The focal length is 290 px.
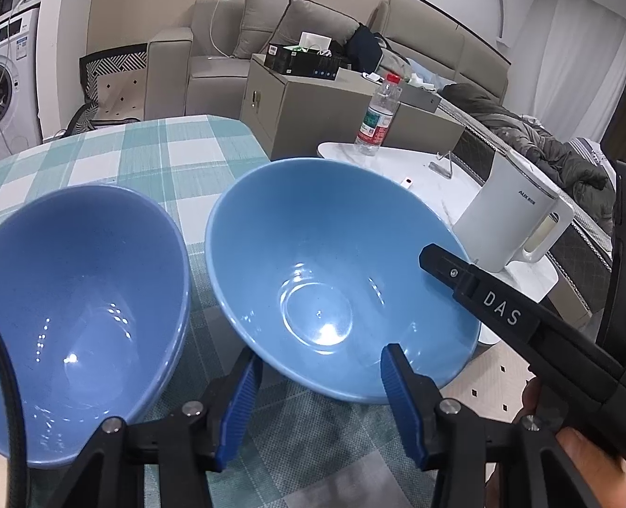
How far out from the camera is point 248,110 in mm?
919

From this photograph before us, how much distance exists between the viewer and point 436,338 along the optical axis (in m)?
0.16

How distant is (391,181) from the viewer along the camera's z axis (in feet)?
0.70

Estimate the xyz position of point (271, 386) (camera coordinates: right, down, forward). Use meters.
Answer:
(-0.030, 0.094, 0.189)

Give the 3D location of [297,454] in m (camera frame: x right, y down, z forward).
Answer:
(-0.012, 0.133, 0.158)

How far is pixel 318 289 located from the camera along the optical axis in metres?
0.22

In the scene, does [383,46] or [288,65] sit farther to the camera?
[383,46]

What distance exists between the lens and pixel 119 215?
0.16 meters

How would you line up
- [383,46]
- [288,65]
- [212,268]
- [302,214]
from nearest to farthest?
[212,268] → [302,214] → [288,65] → [383,46]

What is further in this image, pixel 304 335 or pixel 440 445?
pixel 304 335

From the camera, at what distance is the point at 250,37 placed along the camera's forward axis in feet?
4.12

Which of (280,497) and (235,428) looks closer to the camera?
(235,428)

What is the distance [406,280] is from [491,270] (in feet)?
1.43

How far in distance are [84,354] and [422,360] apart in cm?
22.9

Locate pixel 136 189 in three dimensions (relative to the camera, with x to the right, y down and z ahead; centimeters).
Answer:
(-21.1, -8.1, 29.3)

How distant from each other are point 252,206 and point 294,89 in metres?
0.59

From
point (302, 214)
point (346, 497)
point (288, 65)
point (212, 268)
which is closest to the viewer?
point (212, 268)

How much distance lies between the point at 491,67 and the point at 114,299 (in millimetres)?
3443

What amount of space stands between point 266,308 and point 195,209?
169mm

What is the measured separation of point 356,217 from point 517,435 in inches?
7.51

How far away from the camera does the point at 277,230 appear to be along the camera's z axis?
0.672 feet

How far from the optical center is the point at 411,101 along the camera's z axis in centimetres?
78.3

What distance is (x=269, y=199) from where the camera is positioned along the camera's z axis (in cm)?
19.5
